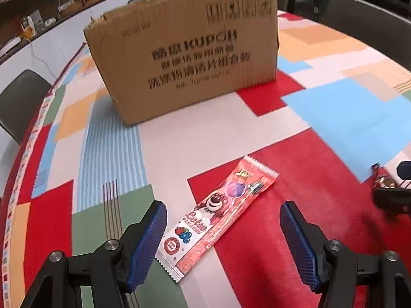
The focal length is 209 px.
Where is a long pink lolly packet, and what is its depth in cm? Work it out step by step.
Position in the image: (217, 219)
Opposite edges: (199, 202), (228, 229)
Apparent span = √((228 − 199)² + (229 − 202)²) = 40 px
Real span ≈ 3.3 cm
Depth = focal length × real span ÷ apparent span = 209 × 3.3 ÷ 40 = 17.2 cm
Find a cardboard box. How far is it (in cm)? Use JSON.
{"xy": [188, 52], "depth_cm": 22.4}
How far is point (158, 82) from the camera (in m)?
0.239
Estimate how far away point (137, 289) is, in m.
0.135
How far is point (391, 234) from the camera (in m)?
0.132
